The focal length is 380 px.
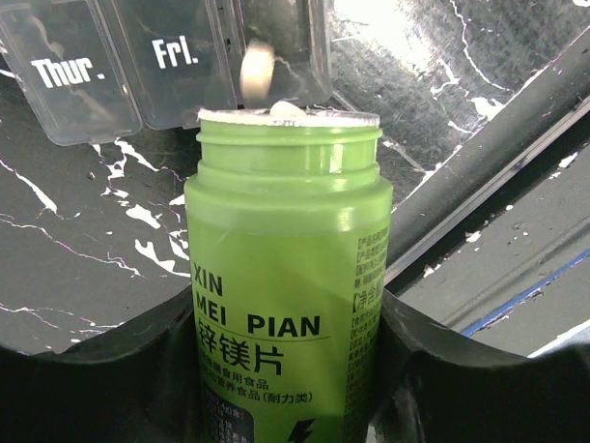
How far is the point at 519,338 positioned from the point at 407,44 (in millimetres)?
198

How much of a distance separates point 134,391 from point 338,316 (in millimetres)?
43

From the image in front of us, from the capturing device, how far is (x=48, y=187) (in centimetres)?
14.2

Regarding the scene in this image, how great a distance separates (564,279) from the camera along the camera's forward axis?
8.11 inches

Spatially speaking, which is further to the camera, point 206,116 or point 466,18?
point 466,18

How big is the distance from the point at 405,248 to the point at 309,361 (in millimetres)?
133

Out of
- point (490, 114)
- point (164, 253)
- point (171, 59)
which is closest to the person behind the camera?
point (171, 59)

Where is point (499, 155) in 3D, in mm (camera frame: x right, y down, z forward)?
(97, -31, 178)

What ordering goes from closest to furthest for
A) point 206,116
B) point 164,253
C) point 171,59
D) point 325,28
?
point 206,116
point 171,59
point 325,28
point 164,253

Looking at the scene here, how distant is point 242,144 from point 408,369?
5.5cm

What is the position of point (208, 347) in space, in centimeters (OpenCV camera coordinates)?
(-2.1, 3.0, 9.0)

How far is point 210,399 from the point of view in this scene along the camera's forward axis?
95mm

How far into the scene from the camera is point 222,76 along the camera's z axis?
0.347 ft

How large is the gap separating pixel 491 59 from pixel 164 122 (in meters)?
0.114

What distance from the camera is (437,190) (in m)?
0.186

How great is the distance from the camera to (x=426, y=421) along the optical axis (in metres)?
0.064

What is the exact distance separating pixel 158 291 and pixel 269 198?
12.9cm

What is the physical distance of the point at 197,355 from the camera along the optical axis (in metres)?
0.099

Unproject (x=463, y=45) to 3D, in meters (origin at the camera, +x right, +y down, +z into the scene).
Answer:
(0.058, -0.060, 0.130)

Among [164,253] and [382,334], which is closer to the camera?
[382,334]

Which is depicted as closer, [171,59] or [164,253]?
[171,59]

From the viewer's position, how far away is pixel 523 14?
0.413ft

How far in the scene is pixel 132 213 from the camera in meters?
0.154
